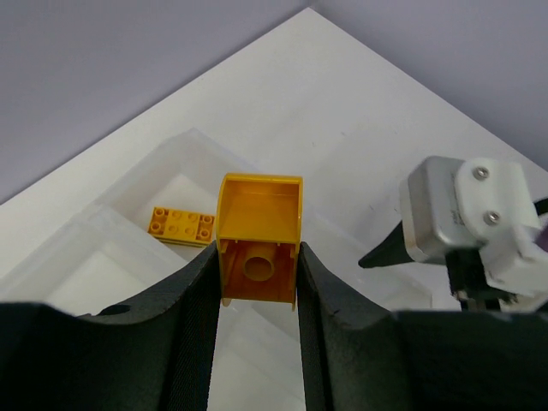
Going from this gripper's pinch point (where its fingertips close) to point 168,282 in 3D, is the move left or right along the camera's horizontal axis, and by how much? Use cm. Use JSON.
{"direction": "left", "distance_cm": 2.4}

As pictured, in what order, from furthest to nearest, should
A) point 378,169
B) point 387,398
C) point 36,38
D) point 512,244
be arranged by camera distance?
point 378,169 → point 36,38 → point 512,244 → point 387,398

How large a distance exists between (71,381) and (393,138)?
51.6 centimetres

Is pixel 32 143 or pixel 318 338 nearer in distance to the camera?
pixel 318 338

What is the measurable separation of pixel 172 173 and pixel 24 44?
168mm

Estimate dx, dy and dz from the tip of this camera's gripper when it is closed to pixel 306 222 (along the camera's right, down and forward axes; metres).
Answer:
(0.038, -0.004, 0.163)

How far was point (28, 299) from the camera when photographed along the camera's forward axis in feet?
0.92

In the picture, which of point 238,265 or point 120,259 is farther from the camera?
point 120,259

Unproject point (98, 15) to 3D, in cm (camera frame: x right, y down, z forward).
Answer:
(-15.1, -16.6, 28.6)

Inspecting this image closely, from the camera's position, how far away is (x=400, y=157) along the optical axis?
48.4 cm

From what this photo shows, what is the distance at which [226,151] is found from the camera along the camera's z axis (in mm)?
325

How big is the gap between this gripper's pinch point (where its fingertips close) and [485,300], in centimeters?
11.2

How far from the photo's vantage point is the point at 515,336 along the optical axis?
0.03m

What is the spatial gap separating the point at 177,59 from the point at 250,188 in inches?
13.62

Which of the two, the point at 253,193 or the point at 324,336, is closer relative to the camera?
the point at 324,336

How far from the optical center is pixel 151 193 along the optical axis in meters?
0.36

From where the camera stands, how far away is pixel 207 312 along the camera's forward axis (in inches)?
4.32

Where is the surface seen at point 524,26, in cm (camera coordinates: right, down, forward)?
(36.5, -26.3, 48.1)

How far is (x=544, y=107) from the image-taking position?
0.53m

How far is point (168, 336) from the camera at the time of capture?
7.1 centimetres

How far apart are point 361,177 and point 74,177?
0.34m

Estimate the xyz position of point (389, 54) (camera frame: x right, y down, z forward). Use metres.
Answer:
(0.216, -0.284, 0.617)

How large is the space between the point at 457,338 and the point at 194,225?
0.32 metres

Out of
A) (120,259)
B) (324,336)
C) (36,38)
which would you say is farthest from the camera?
(120,259)

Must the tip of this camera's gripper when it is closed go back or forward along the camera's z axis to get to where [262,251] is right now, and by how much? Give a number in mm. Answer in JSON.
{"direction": "back", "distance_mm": 21}

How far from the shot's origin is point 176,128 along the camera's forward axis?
1.365 feet

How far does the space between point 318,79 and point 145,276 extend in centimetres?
38.8
